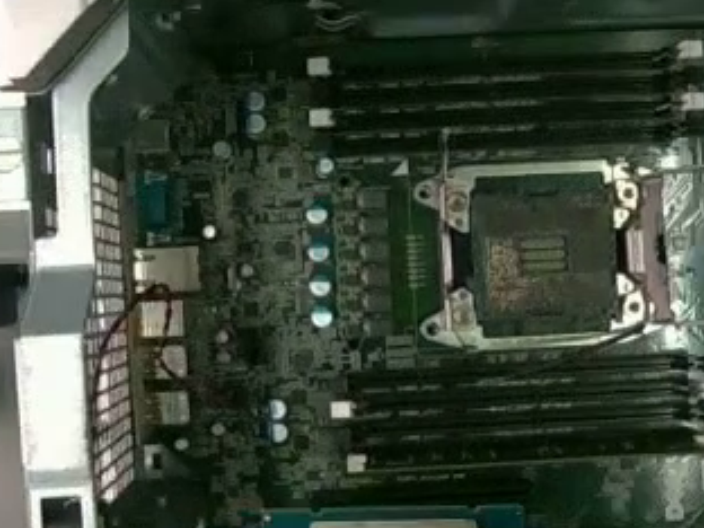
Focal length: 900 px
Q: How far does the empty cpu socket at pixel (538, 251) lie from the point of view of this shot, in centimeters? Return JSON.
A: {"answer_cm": 36.7}
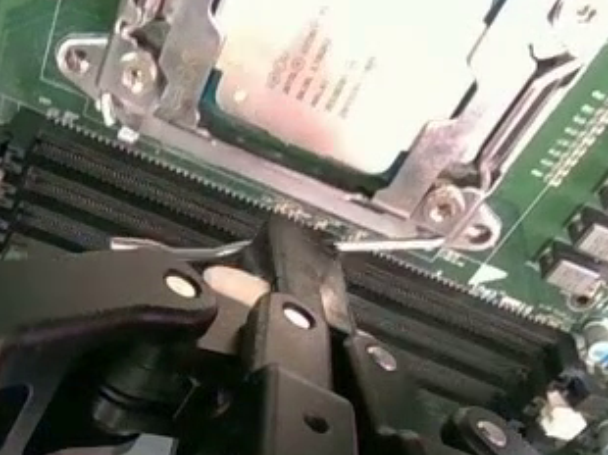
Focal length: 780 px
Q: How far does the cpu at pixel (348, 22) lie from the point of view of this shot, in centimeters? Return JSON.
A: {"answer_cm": 14.7}
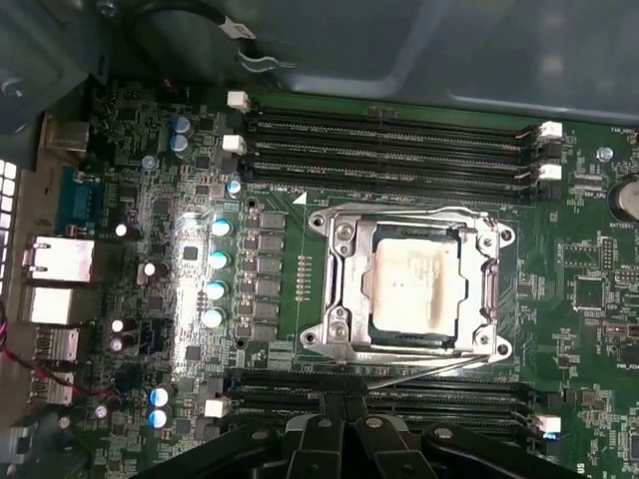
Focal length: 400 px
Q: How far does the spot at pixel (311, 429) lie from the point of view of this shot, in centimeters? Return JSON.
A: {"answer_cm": 10.9}
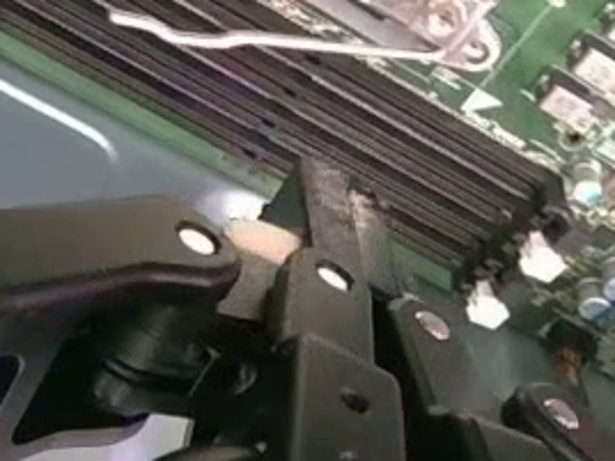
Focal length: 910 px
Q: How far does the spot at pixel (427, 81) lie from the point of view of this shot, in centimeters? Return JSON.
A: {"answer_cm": 21.1}
